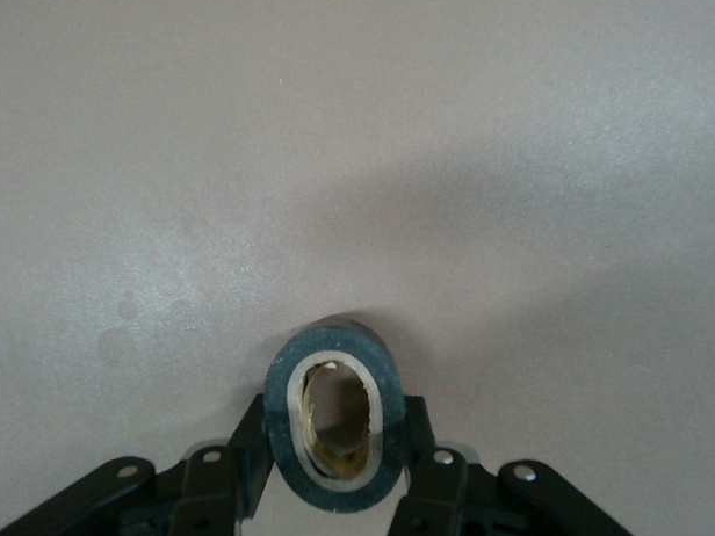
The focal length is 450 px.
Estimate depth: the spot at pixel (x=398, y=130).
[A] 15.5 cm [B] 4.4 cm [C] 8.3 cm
A
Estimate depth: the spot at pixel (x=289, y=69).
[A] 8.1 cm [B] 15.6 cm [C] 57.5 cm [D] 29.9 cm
B
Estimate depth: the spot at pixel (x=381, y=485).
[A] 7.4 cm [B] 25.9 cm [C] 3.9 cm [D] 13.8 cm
D
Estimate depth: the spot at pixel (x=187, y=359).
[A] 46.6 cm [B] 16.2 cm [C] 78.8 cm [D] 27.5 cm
B
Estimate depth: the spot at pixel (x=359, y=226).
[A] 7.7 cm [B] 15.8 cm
B
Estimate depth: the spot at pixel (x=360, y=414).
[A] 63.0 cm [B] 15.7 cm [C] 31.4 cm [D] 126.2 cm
B
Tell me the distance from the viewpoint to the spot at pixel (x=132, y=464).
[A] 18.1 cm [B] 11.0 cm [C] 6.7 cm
B
